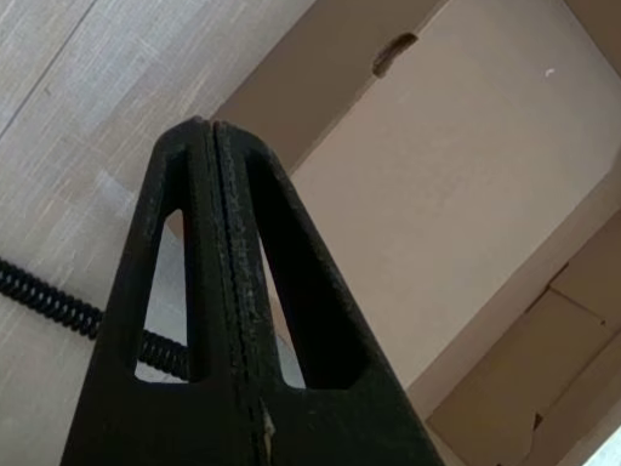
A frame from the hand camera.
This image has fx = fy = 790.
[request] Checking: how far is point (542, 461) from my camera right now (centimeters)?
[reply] ~53.1 centimeters
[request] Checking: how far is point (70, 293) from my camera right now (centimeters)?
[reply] ~41.7 centimeters
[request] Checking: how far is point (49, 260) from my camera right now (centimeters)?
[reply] ~40.2 centimeters
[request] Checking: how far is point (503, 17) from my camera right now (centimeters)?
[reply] ~47.7 centimeters
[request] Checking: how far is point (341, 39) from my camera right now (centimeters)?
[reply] ~39.1 centimeters
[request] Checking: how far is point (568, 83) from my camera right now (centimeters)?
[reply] ~52.6 centimeters
